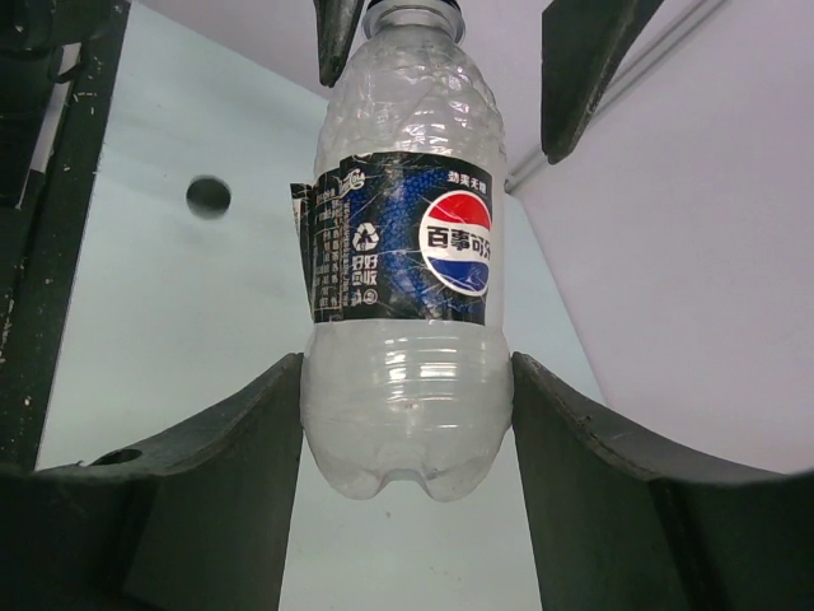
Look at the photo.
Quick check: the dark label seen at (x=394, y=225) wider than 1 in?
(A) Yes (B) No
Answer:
A
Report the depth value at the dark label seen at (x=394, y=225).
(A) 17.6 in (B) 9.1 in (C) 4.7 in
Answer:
C
